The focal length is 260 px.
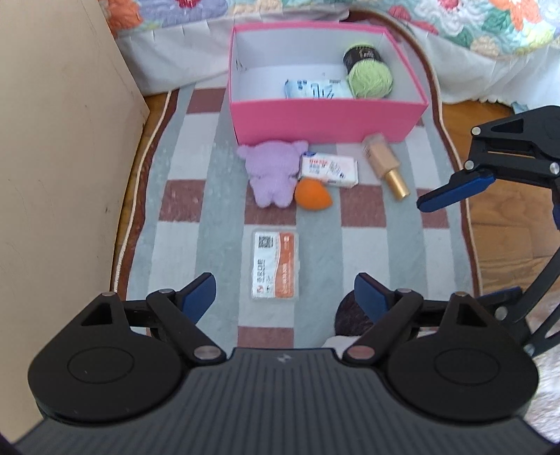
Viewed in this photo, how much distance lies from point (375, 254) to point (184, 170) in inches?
12.14

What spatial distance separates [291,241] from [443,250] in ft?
0.796

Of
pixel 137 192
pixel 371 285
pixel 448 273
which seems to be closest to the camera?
pixel 371 285

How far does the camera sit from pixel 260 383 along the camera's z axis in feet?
0.158

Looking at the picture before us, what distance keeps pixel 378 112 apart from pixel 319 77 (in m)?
0.184

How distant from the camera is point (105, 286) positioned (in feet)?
1.008

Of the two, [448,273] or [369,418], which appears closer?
[369,418]

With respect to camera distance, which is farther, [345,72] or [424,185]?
[345,72]

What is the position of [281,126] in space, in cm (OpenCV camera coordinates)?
(-0.1, -12.6, 35.1)

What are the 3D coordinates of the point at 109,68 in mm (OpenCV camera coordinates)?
(-255, -218, 276)

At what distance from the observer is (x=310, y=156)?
37.0cm

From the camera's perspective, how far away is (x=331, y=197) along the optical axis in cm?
37.2

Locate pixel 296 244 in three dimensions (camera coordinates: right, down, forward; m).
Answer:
(0.016, 0.034, 0.318)

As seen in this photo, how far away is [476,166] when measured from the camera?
128 mm

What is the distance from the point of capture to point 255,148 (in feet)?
1.187

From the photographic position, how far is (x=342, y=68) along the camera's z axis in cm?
46.0

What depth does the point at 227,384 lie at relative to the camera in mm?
47

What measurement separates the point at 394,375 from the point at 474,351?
0.026 m

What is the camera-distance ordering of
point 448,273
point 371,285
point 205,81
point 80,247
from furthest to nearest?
1. point 205,81
2. point 448,273
3. point 80,247
4. point 371,285

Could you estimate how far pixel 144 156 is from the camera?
15.41 inches

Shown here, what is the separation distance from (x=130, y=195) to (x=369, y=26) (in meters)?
0.511

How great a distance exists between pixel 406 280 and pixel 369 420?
34.0cm

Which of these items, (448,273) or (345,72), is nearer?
(448,273)
